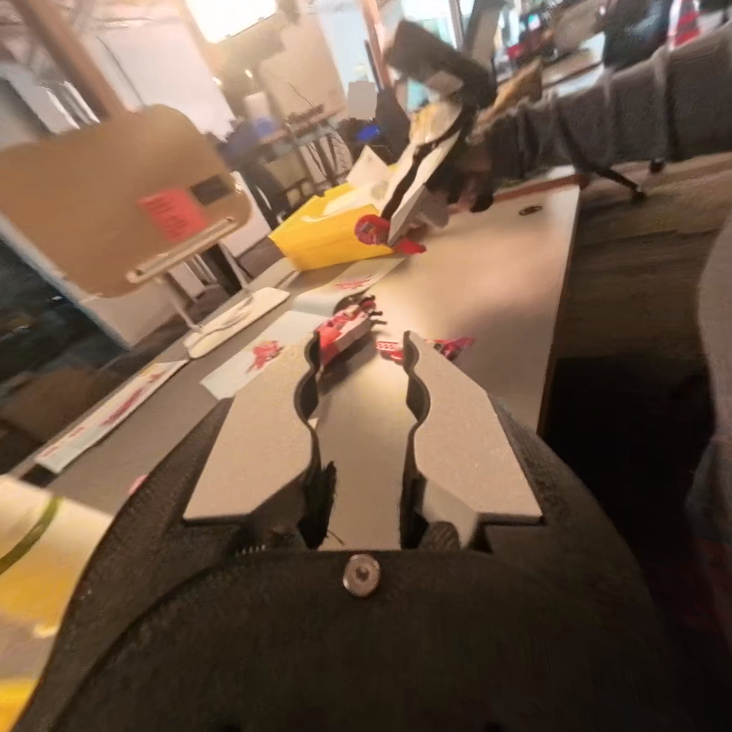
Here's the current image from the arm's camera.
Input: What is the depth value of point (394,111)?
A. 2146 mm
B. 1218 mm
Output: A
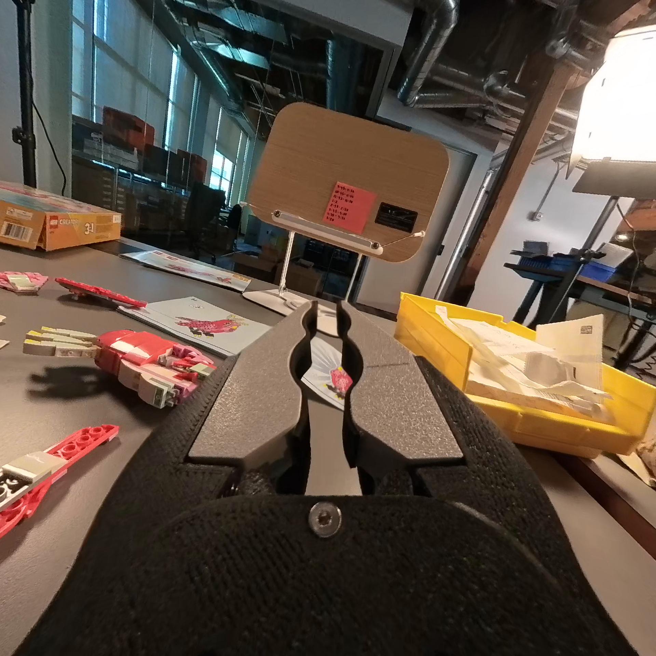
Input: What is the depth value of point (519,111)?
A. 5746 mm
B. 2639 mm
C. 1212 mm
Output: B
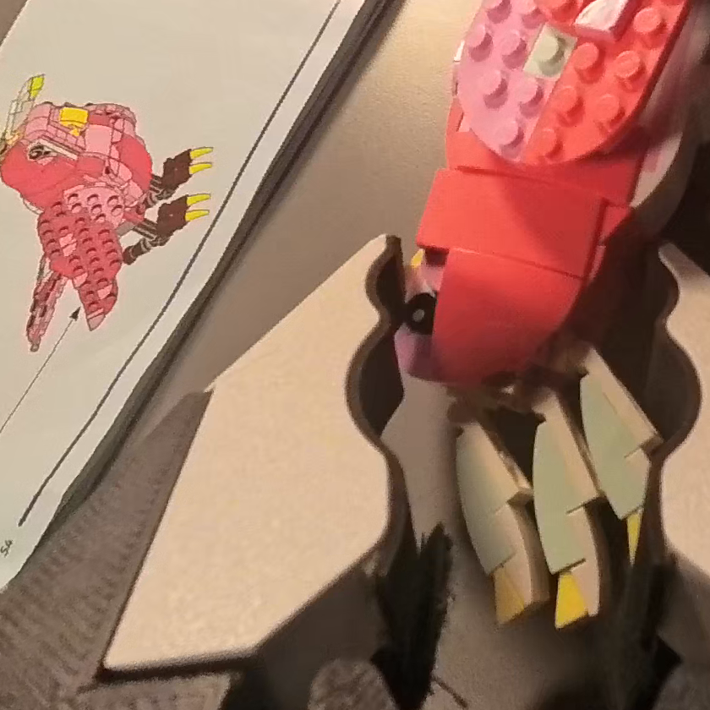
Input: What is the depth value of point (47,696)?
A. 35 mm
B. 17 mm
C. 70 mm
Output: C
